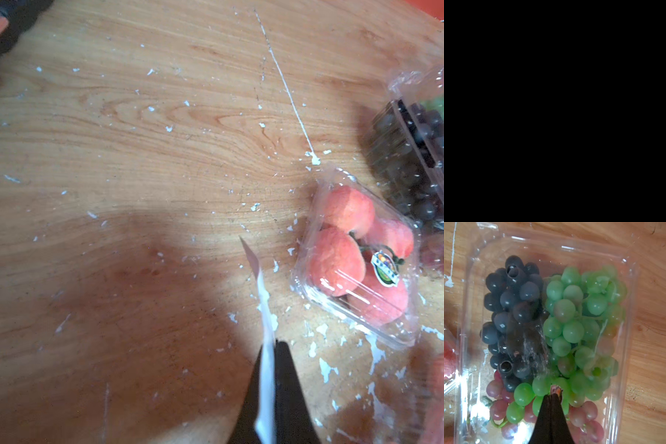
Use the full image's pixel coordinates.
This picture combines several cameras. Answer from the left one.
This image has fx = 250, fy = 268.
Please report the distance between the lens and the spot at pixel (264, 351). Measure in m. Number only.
0.087

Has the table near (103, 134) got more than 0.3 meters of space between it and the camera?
Nope.

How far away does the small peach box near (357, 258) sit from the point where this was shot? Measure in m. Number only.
0.152

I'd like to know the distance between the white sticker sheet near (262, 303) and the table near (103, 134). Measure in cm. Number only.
14.4

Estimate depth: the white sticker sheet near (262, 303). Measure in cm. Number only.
16.7

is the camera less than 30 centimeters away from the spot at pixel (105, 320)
Yep.

